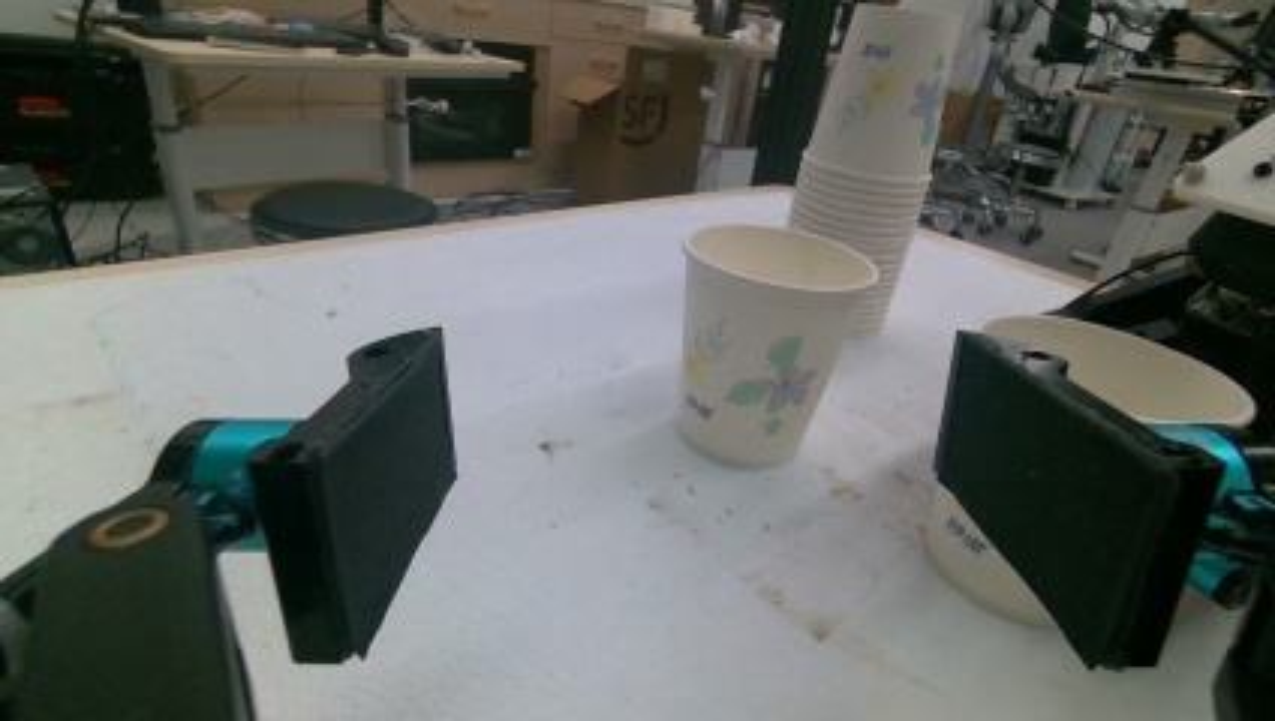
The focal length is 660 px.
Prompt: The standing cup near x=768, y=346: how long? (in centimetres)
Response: 10

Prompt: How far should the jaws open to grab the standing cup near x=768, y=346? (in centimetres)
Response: 6

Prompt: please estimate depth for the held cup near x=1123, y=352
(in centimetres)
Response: 21

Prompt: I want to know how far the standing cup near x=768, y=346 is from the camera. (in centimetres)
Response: 23

